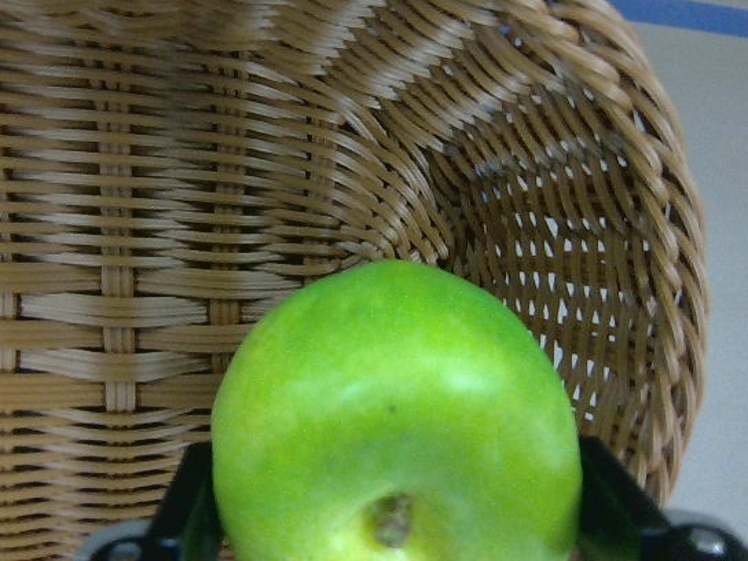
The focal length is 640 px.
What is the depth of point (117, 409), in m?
0.20
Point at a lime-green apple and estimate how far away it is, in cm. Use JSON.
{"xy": [393, 422], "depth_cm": 11.7}
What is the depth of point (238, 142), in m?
0.19
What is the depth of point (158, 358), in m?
0.20
